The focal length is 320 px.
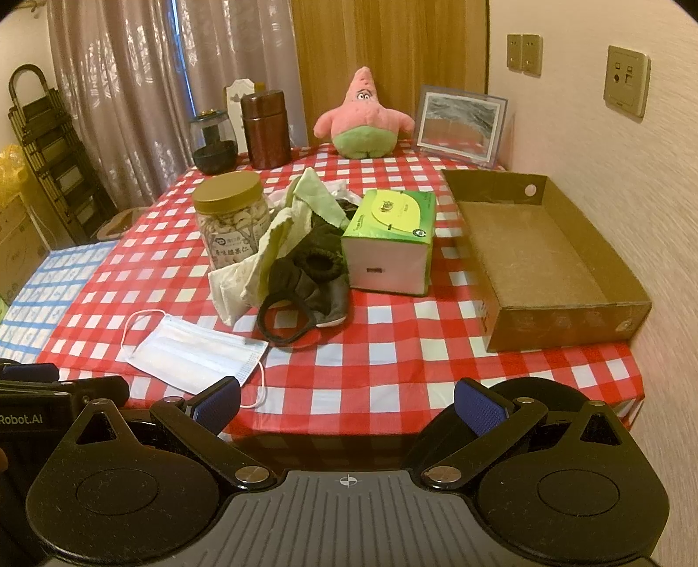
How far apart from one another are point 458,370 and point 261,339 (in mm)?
214

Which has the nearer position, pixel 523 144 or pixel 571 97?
pixel 571 97

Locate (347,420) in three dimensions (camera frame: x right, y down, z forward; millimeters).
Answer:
(-2, 120, 272)

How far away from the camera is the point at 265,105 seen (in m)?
0.671

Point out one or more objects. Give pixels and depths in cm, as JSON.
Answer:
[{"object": "bare cardboard box", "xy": [564, 323], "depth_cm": 27.7}, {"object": "tissue box", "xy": [393, 239], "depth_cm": 33.8}]

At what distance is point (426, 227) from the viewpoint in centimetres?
35.0

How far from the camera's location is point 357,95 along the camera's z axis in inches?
27.99

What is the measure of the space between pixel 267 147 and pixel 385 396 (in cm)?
66.6

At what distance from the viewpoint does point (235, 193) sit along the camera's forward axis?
0.355 m

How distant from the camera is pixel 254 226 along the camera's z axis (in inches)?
15.34

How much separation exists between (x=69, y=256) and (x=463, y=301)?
164.7 centimetres

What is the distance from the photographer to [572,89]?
0.357 meters

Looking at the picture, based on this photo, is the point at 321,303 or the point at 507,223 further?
the point at 507,223

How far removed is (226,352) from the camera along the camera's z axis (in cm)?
33.8

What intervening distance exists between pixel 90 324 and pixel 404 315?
1.519 ft

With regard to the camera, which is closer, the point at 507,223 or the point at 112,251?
the point at 507,223

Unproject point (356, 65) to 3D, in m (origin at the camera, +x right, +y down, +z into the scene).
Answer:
(0.019, -0.567, 0.712)

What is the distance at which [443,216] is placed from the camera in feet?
1.708
